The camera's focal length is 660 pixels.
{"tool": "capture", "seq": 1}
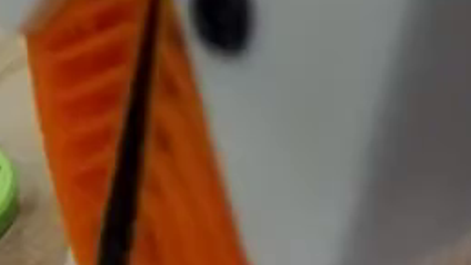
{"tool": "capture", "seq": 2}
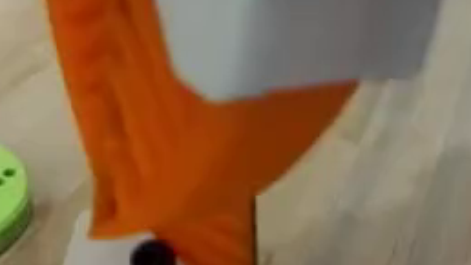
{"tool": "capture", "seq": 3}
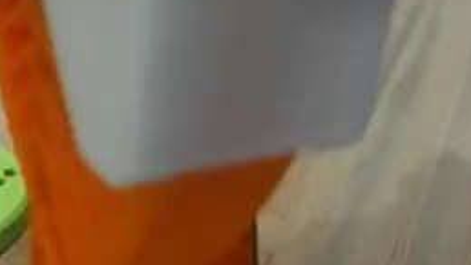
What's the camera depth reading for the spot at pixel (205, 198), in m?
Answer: 0.093
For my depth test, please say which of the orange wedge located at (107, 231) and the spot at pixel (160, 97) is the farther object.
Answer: orange wedge located at (107, 231)
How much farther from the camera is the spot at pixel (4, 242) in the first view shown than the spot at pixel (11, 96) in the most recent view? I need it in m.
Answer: 0.214
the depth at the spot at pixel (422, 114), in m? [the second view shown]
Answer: 0.512
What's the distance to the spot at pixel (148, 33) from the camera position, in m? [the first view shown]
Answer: 0.116
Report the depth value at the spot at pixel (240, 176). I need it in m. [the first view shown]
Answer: 0.090
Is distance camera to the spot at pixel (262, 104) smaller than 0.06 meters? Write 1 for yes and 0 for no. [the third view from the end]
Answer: 0
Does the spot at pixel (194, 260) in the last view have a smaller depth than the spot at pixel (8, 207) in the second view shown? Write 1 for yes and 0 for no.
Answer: 1
